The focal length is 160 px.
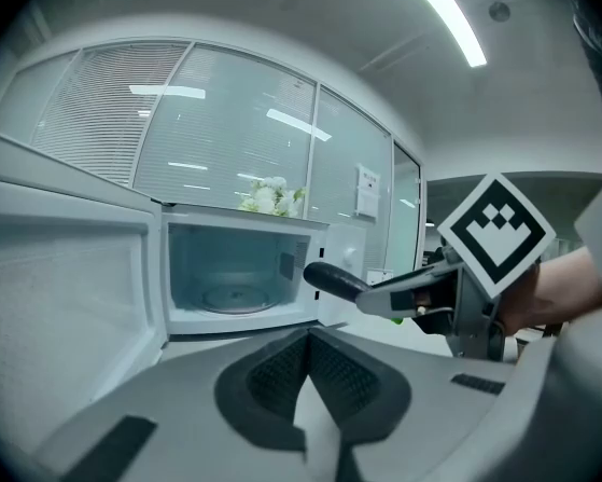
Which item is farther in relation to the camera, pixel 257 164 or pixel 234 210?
pixel 257 164

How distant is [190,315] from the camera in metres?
0.27

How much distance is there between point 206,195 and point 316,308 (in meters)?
0.85

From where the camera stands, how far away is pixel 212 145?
0.83m

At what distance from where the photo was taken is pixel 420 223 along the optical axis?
2054 millimetres

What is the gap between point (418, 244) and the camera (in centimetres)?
205.6

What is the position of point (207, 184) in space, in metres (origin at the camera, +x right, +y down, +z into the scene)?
(-0.532, -0.323, 0.838)

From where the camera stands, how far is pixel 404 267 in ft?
6.23

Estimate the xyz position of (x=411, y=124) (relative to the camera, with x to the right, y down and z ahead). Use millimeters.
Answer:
(1696, -1842, 1937)

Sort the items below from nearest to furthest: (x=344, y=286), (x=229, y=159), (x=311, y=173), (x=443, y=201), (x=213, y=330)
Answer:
1. (x=344, y=286)
2. (x=213, y=330)
3. (x=229, y=159)
4. (x=311, y=173)
5. (x=443, y=201)

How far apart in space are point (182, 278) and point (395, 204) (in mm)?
2046

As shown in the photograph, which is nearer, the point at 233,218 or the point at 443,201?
the point at 233,218

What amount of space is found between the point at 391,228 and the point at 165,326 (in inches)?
77.05

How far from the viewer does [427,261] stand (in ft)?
6.59

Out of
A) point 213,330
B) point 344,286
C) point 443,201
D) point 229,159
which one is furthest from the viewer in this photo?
point 443,201

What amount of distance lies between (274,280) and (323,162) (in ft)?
3.35

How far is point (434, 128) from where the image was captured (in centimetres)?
199.6

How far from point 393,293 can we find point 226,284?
480mm

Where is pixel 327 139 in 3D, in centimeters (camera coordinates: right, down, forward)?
(21.2, -82.4, 120.0)

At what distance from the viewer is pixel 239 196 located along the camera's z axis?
92.8 cm

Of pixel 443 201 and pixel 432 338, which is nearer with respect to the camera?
pixel 432 338

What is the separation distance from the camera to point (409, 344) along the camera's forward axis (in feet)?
0.94

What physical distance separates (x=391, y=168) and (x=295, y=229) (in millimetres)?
1819
